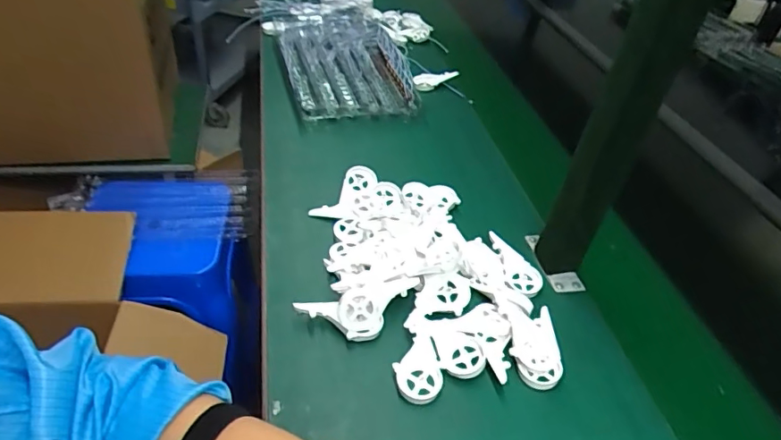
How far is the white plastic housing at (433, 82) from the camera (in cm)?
102.3
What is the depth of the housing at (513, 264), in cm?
64.8
